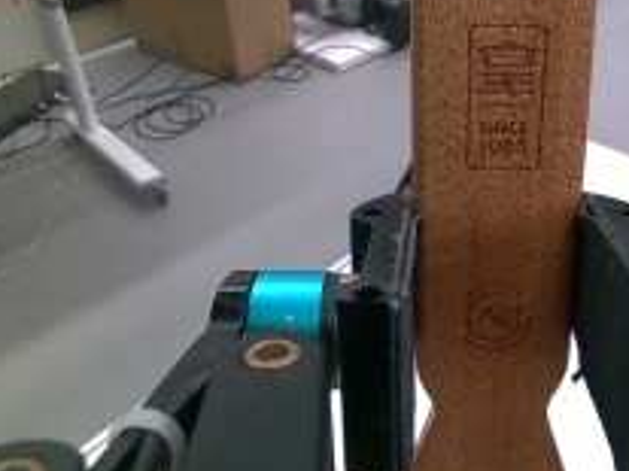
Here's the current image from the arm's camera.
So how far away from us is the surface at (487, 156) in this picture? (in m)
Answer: The surface at (487, 156) has a depth from the camera of 0.091 m.
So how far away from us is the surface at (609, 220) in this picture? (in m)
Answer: The surface at (609, 220) has a depth from the camera of 0.088 m.
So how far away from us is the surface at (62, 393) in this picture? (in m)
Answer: The surface at (62, 393) has a depth from the camera of 1.364 m.
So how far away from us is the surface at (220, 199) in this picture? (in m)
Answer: The surface at (220, 199) has a depth from the camera of 1.829 m.
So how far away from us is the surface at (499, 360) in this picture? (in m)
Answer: The surface at (499, 360) has a depth from the camera of 0.097 m.
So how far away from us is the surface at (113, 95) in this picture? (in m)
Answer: The surface at (113, 95) has a depth from the camera of 2.353 m.
